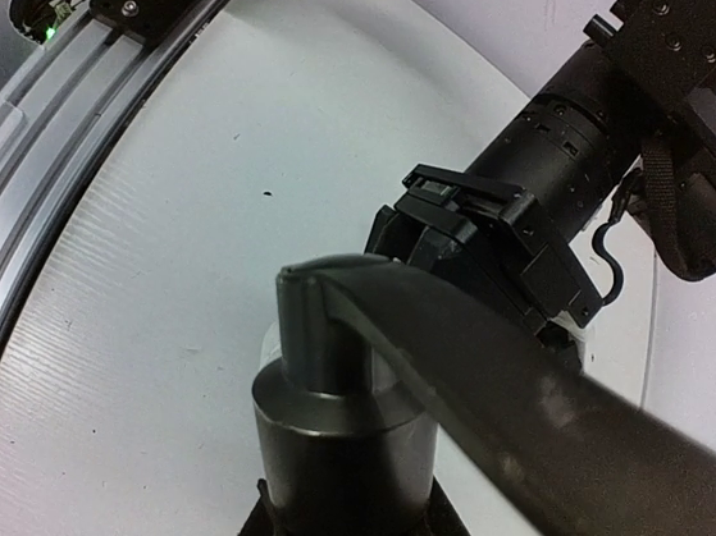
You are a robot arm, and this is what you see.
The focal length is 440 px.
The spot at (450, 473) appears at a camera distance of 35.4 cm.
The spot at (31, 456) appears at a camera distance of 20.8 cm.
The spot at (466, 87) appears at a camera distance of 45.2 cm.
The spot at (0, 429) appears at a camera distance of 20.1 cm.
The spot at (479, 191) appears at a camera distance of 15.2 cm.
